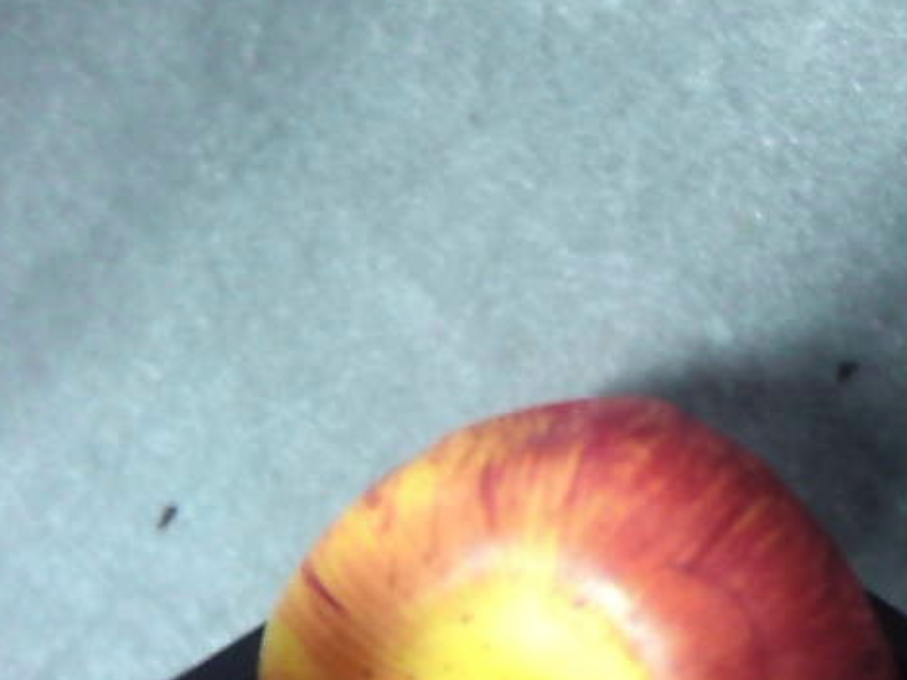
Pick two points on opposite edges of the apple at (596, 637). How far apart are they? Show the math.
True span ≈ 6.1 cm
Edge pixels: (264, 637), (882, 637)
Span in pixels = 882 - 264 = 618 px
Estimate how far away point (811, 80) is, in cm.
14.0
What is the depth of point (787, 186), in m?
0.140
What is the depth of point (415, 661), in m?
0.078
